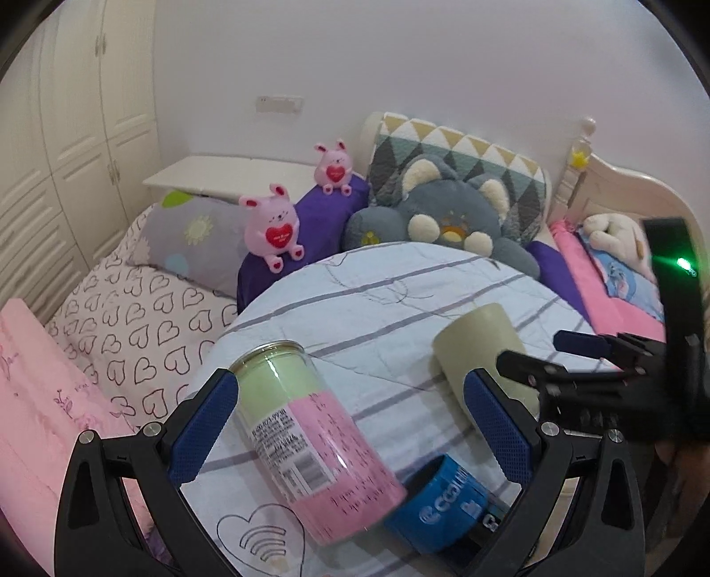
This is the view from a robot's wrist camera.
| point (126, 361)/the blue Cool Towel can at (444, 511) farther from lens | Point (126, 361). |
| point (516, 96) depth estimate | 0.684 m. |
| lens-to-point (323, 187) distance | 0.755 m. |
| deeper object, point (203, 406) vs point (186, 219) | Point (186, 219). |
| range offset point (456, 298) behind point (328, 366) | 0.080 m. |
